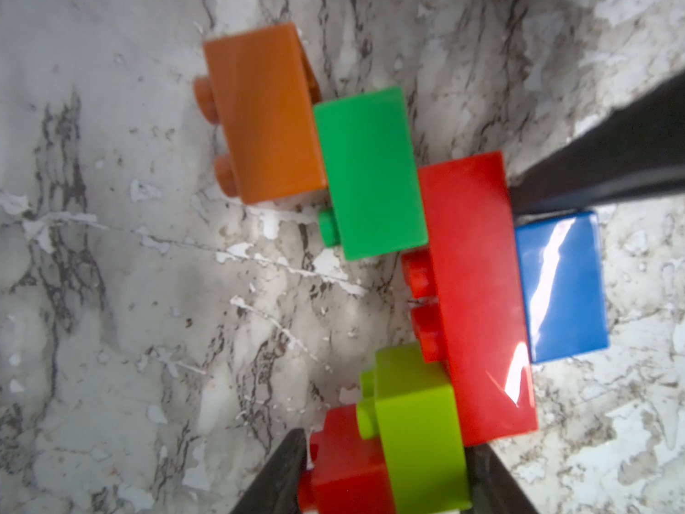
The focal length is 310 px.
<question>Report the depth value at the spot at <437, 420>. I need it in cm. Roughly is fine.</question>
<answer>7</answer>
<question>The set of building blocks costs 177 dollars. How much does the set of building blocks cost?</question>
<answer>177 dollars</answer>
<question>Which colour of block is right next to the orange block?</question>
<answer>The green block</answer>
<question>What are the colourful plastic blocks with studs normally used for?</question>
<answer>They are toys that are snapped together to build things.</answer>
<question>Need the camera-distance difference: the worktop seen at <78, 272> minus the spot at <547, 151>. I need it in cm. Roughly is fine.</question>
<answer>2</answer>
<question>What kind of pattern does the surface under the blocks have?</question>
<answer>Grey and white marbling</answer>
